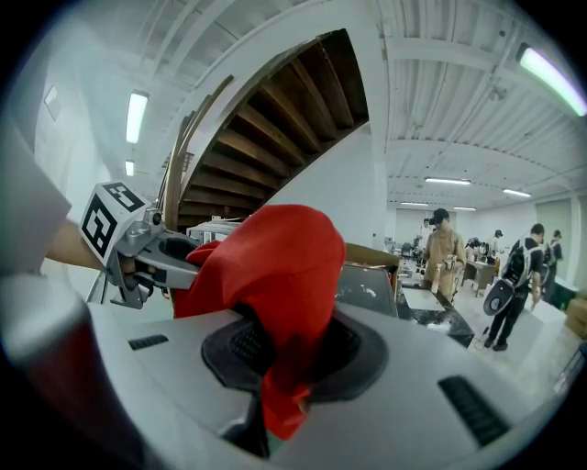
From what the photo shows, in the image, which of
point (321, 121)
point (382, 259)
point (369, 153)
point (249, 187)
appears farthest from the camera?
point (249, 187)

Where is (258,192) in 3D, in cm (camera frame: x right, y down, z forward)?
(-60.4, -62.9, 205.6)

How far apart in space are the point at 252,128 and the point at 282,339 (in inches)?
57.29

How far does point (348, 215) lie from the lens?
1.736 meters

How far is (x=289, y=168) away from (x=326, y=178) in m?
0.564

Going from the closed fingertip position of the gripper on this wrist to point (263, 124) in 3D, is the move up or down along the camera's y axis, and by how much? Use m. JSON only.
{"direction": "up", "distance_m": 1.053}

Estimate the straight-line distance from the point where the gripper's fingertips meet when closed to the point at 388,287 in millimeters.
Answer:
561

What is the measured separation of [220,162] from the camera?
1218mm

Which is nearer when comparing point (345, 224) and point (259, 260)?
point (259, 260)

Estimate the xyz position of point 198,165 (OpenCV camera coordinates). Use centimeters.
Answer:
(-92.0, -62.7, 105.6)

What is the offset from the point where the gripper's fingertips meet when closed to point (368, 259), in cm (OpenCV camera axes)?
(63.9, 18.3, 103.1)

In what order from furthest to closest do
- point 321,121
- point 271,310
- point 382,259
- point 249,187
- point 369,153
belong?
point 249,187, point 369,153, point 321,121, point 382,259, point 271,310

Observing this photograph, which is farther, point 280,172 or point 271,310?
point 280,172

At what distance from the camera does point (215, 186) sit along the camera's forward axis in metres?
1.438

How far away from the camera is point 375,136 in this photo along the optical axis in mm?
1528

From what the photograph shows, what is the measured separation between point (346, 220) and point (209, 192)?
5.981 feet

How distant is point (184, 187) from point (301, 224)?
1693mm

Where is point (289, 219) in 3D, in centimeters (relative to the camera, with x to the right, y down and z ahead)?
(-0.5, -0.9, 9.4)

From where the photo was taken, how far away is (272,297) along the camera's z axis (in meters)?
0.078

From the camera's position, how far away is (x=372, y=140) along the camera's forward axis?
4.898 feet

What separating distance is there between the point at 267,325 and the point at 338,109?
188.9 centimetres

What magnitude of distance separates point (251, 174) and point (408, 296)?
207.1cm

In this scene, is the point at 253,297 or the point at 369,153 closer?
the point at 253,297

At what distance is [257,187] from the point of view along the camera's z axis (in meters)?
2.010

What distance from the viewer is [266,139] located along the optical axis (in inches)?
50.00

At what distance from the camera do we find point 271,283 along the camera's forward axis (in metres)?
0.079

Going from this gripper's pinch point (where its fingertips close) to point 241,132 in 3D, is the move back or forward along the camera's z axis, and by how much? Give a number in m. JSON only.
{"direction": "forward", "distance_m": 0.990}
